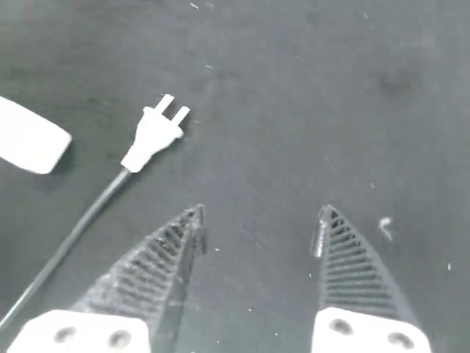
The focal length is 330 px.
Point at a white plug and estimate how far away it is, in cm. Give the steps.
Pixel: (157, 132)
Edges: (137, 127), (171, 142)
Size in pixels = sqrt((171 - 137)^2 + (142 - 127)^2) = 37 px
Actual size ≈ 2.4 cm
Depth = focal length * actual size / size in pixels = 330 * 2.4 / 37 = 21.4 cm
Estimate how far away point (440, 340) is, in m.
0.212
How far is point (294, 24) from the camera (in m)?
0.230
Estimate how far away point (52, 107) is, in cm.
21.3
